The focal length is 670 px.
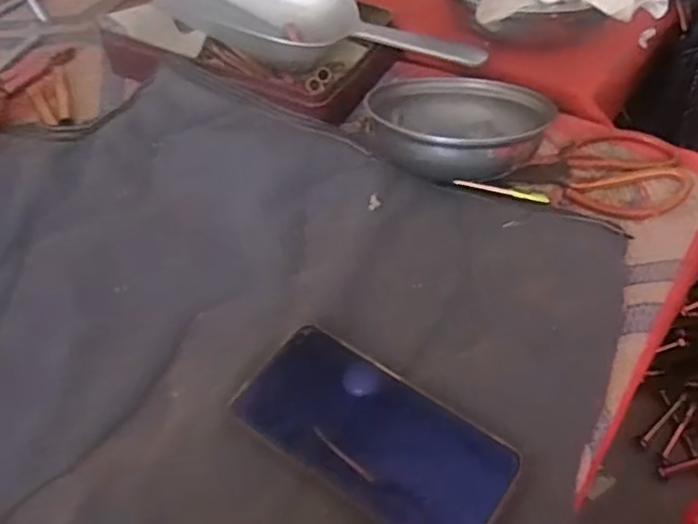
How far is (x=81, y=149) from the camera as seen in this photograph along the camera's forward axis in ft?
1.925

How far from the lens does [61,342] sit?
46.4 centimetres

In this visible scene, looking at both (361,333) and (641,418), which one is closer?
(361,333)

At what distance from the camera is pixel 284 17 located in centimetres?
65.9

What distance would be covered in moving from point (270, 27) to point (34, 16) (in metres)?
0.282

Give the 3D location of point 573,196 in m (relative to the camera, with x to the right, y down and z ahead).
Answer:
(0.180, -0.053, 0.520)

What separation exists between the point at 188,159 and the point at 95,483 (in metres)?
0.272

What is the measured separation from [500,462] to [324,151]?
297 millimetres

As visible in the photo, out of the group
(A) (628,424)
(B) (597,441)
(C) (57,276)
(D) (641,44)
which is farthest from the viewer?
(A) (628,424)

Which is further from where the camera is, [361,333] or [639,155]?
[639,155]

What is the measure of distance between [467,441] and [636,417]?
61.2 cm

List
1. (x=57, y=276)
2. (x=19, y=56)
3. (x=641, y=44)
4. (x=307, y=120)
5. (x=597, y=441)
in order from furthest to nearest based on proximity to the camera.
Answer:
(x=19, y=56), (x=641, y=44), (x=307, y=120), (x=57, y=276), (x=597, y=441)

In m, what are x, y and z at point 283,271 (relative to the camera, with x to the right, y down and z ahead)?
(-0.046, 0.007, 0.486)

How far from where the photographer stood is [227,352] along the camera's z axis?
44.6 cm

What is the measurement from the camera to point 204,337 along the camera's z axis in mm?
457

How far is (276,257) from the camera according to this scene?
0.495 metres

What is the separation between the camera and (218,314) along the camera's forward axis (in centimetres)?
46.9

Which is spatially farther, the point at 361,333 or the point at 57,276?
the point at 57,276

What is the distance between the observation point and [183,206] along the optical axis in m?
0.543

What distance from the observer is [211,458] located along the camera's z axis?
39.8 centimetres

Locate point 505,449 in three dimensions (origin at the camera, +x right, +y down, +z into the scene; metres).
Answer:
(0.088, 0.105, 0.369)

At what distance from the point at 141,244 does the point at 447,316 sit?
23.8 cm

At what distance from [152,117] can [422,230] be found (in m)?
0.274
